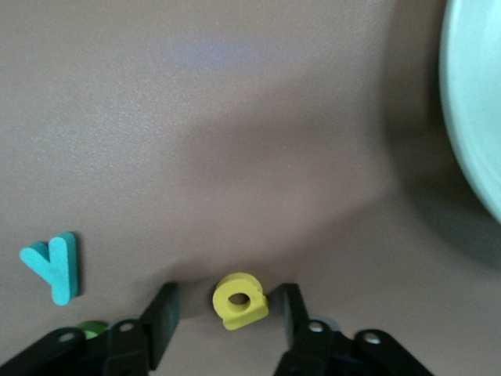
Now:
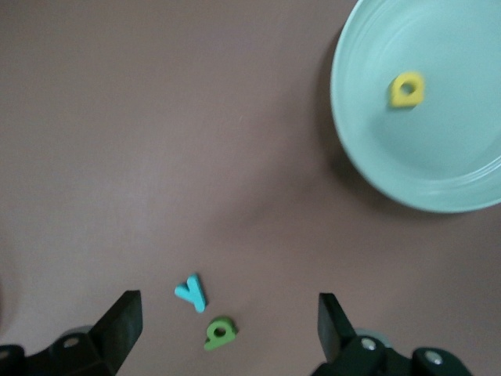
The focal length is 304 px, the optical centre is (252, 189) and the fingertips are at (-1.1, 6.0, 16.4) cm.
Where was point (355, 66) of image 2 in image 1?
out of view
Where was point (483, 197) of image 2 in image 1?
out of view
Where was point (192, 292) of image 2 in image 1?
[54, 265]
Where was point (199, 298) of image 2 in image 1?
[64, 279]
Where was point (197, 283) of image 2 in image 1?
[70, 250]
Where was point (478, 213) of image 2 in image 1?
out of view
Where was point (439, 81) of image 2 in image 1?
out of view
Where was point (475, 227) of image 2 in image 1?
out of view
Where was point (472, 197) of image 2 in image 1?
out of view
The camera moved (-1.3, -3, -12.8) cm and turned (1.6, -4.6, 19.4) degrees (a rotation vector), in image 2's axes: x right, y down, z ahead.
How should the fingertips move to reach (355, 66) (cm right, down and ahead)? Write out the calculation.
Match in image 1: out of view, so can't triangulate
Depth ≈ 23.7 cm
Right of the camera = (x - centre x) · depth / focal length = (355 - 252) · 23.7 / 304 = 8.0 cm
Down from the camera = (y - centre y) · depth / focal length = (66 - 189) · 23.7 / 304 = -9.6 cm
Offset = (right, down, depth) - fingertips = (8.0, -9.6, 23.7) - (-1.1, 6.0, 16.4) = (9.1, -15.6, 7.3) cm
Between the fingers? no
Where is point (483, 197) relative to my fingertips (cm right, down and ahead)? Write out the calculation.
Match in image 1: out of view, so can't triangulate
Depth ≈ 24.4 cm
Right of the camera ≈ 18.8 cm
Down from the camera ≈ 0.6 cm
Offset = (right, down, depth) - fingertips = (18.8, 0.6, 24.4) - (-1.1, 6.0, 16.4) = (19.9, -5.4, 8.0) cm
Between the fingers? no
